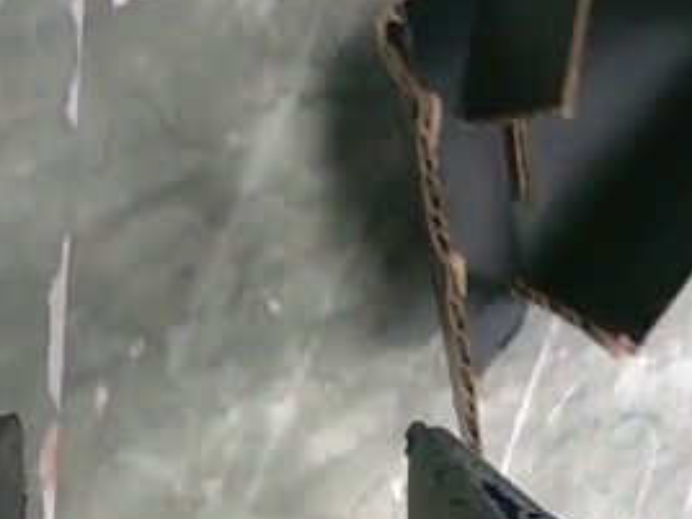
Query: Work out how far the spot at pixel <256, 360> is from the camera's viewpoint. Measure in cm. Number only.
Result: 19.0
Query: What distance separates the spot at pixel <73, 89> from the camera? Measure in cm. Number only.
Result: 15.2
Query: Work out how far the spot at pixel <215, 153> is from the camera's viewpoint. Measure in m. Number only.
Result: 0.174
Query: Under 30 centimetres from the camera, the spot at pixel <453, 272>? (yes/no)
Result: yes
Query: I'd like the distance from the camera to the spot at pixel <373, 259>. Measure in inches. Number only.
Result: 8.2
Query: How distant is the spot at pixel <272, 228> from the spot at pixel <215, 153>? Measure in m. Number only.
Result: 0.019
